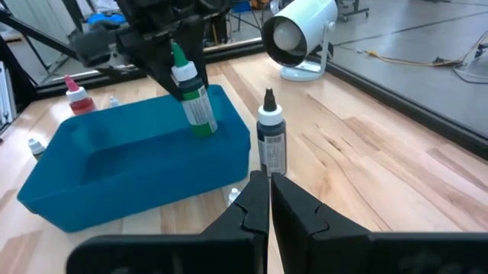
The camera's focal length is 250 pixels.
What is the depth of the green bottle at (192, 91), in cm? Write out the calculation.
True span: about 12.3 cm
Edges: (177, 44), (206, 135)
Span in pixels = sqrt((206 - 177)^2 + (135 - 44)^2) = 96 px
Depth = focal length * true span / span in pixels = 250 * 12.3 / 96 = 32.0 cm
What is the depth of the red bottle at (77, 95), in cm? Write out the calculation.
True span: about 6.3 cm
Edges: (67, 75), (85, 112)
Span in pixels = sqrt((85 - 67)^2 + (112 - 75)^2) = 41 px
Depth = focal length * true span / span in pixels = 250 * 6.3 / 41 = 38.4 cm
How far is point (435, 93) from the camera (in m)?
2.116
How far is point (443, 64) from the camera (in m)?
2.521
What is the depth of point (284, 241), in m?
0.080
